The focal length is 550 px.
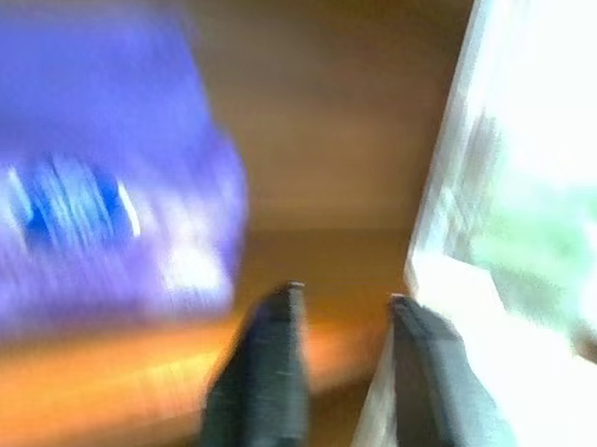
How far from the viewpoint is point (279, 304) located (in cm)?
10.1

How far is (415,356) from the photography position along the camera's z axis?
3.44 inches

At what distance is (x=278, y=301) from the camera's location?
103 mm

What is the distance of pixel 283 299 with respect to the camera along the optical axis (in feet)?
0.35

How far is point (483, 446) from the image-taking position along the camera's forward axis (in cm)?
6.8

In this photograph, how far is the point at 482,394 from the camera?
7.8 cm
